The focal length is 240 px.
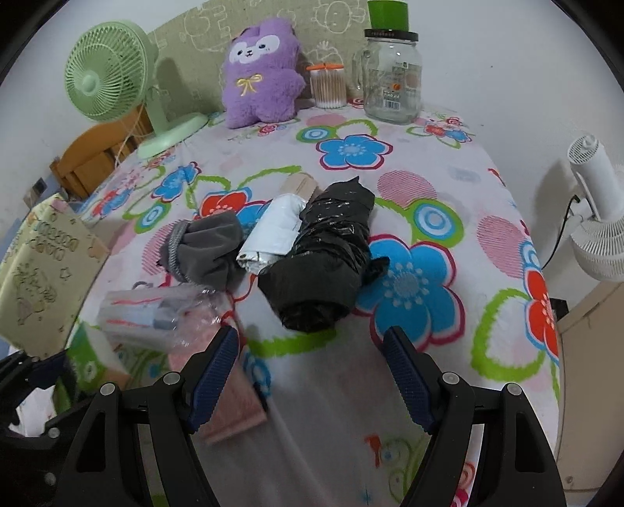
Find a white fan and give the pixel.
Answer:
(601, 218)

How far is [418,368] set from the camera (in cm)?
7.6

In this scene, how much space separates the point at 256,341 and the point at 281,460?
68 millimetres

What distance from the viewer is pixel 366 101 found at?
0.275 meters

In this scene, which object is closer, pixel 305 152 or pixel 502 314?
pixel 502 314

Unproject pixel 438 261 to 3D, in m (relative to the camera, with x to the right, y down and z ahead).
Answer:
(0.085, -0.004, 0.143)

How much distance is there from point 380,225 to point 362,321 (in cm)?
7.4

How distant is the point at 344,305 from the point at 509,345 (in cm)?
11.0

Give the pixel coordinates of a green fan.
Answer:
[109, 70]

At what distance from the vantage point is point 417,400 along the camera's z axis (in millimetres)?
70

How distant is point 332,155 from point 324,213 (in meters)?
0.123

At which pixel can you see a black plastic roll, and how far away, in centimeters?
(324, 257), 10.7 centimeters

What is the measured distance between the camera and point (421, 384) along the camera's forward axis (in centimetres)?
6.9

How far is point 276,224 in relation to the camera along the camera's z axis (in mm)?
151

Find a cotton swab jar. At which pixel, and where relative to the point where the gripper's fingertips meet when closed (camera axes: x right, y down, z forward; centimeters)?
[328, 86], offset (2.7, -32.3, 17.3)

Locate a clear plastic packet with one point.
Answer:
(156, 316)

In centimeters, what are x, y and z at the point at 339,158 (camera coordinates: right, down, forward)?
(2.9, -11.1, 22.7)

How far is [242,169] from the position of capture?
241 mm

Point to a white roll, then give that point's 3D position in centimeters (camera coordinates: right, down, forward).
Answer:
(273, 234), at (-2.3, -2.0, 14.6)

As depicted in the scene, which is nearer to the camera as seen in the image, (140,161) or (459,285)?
(459,285)

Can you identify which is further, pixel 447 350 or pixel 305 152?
pixel 305 152

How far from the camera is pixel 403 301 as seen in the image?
131 mm

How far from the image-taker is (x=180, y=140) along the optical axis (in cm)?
35.7
